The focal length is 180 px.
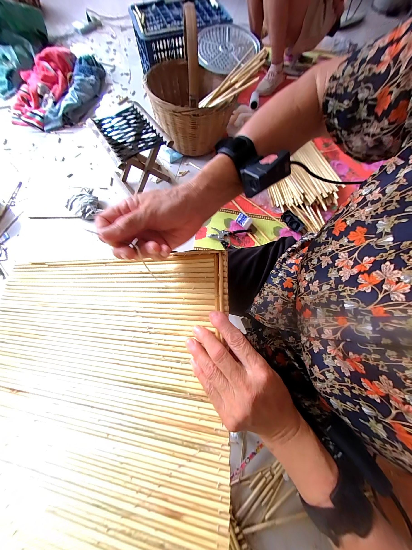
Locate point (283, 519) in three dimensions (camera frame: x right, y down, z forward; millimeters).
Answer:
(219, 693, 516)

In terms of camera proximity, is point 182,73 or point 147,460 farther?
point 182,73

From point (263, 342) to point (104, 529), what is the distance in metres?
0.311

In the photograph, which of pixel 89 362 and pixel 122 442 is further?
pixel 89 362

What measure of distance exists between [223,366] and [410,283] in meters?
0.182

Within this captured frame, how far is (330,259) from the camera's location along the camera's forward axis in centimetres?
21.8

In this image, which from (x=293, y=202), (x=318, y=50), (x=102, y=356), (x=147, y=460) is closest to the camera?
(x=147, y=460)

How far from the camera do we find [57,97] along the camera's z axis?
94.4 cm

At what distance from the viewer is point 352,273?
0.640ft

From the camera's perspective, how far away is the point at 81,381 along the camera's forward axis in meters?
0.282

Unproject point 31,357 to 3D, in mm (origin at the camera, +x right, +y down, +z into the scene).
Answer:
(-309, 146, 321)

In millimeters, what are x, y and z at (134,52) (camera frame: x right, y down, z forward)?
(-444, -1381, 1130)

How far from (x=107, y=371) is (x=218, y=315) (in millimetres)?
195

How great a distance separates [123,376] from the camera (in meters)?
0.267

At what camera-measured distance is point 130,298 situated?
290 millimetres

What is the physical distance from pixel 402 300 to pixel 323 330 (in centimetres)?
7.5

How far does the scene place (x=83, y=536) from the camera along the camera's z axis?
8.98 inches

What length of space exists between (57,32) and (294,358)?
215.5 cm

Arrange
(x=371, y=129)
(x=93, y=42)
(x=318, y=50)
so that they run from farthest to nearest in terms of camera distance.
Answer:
1. (x=318, y=50)
2. (x=93, y=42)
3. (x=371, y=129)

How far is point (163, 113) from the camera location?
73.4 centimetres

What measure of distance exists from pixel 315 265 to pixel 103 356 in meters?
0.333

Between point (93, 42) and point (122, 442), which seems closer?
point (122, 442)

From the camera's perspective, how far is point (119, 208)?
8.44 inches
